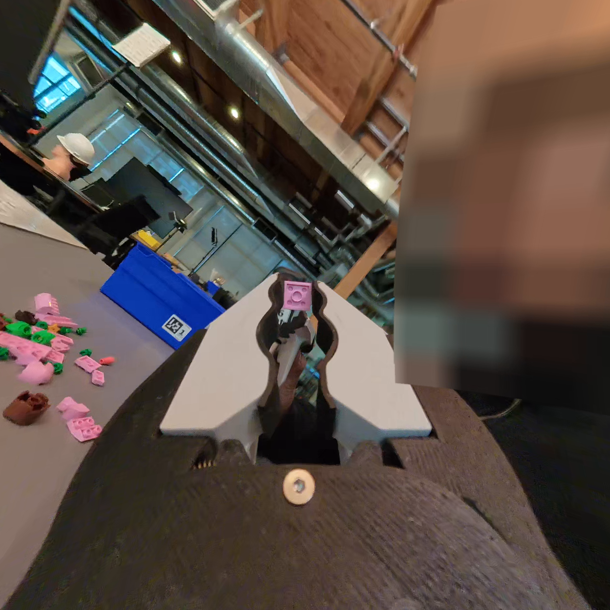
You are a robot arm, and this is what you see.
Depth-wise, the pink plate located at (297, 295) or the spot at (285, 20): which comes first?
The pink plate located at (297, 295)
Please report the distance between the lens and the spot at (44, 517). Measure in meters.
0.117 meters
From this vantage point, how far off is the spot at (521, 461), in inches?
8.2 inches
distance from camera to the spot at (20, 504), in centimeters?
11.5 centimeters
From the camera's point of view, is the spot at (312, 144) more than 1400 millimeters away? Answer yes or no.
Yes
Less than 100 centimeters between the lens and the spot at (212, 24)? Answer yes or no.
No
